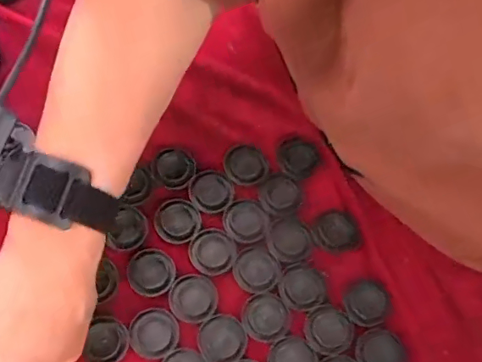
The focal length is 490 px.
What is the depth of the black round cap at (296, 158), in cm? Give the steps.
Endpoints: (277, 158), (321, 158)
Physical size ≈ 3.3 cm
Size in the image = 321 − 277 = 44 px
Distance from the camera = focal length × physical size / size in the image = 490 × 3.3 / 44 = 36.8 cm
